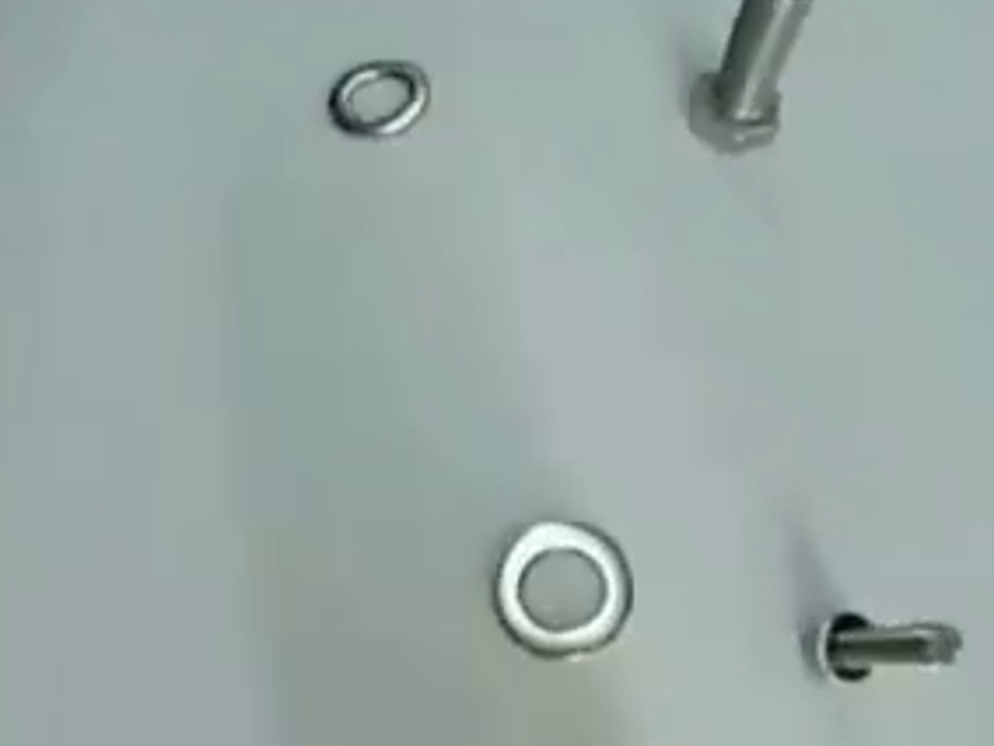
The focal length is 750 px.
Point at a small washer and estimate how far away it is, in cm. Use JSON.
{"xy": [547, 537], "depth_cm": 19.3}
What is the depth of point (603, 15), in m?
0.24
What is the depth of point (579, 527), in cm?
19.4
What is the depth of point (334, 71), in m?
0.23
